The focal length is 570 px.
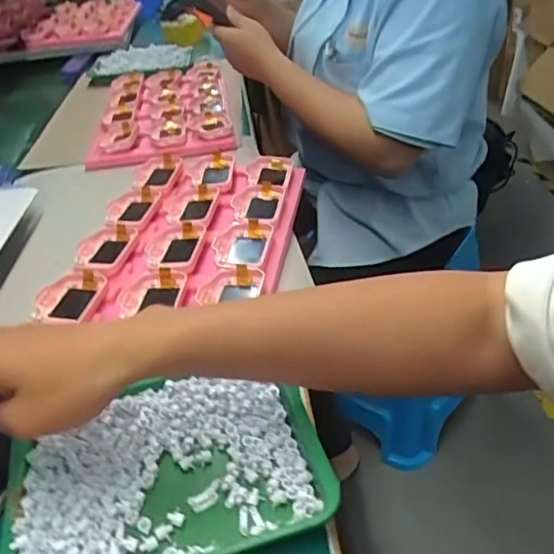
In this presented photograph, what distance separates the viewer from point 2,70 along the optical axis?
1386 millimetres

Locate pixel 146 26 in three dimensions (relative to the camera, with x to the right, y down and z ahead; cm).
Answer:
(-33.9, -64.7, 147.0)

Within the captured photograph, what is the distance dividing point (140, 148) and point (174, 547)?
2.143ft

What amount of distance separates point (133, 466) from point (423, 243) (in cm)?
65.6

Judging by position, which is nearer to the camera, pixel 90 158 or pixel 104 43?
pixel 90 158

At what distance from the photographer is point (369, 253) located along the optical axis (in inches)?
36.84

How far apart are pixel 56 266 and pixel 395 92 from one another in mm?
592

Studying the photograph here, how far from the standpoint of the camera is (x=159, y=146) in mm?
876

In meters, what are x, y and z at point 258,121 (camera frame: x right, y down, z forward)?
(-0.062, -0.523, 1.905)

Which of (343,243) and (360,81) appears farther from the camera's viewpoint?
(343,243)

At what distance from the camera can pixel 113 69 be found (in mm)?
1233

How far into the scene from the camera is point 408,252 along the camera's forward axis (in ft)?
3.05

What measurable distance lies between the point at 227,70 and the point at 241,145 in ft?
1.02

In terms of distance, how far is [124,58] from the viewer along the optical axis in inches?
50.40

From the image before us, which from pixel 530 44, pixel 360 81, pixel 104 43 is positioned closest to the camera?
pixel 360 81

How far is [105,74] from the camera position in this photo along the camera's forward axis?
1.22 meters

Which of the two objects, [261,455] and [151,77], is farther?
[151,77]

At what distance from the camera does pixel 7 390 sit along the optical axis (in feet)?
1.11

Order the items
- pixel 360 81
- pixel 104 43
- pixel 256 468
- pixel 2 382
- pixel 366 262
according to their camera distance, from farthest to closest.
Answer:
pixel 104 43 → pixel 366 262 → pixel 360 81 → pixel 256 468 → pixel 2 382

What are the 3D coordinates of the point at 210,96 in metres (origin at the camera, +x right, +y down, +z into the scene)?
(-0.121, -0.329, 1.031)

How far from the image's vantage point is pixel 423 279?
381mm

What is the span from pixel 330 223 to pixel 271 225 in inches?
13.68

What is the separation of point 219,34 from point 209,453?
27.34 inches
